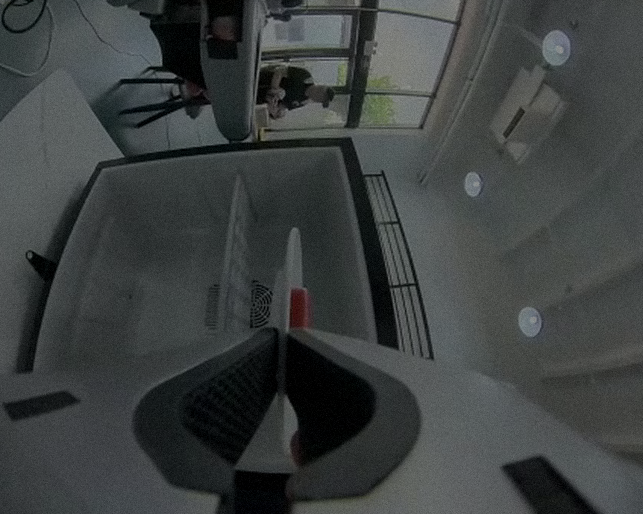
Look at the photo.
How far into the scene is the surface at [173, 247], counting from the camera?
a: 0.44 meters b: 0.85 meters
a
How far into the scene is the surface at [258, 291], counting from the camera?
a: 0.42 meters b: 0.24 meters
a
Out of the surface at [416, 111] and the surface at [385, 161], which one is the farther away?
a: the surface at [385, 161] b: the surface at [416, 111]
a
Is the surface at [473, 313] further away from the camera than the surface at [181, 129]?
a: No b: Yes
b
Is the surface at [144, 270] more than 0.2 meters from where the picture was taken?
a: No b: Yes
b
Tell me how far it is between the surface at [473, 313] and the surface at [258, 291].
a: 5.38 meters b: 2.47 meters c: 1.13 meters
a
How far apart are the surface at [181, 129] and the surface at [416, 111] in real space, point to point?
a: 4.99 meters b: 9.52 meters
a
